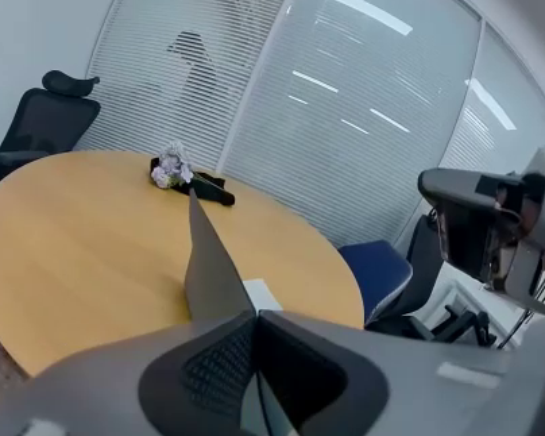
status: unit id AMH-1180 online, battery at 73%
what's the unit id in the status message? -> the unit id is AMH-1180.
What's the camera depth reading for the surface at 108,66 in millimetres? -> 815mm
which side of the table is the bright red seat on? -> the seat to the right of the table is actually dark blue, not bright red.
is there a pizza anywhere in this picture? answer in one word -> no
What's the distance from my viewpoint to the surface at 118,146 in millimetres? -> 980mm
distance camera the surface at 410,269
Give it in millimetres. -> 707mm
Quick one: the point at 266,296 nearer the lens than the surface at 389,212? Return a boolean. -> true
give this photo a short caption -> flowers on a table in an office
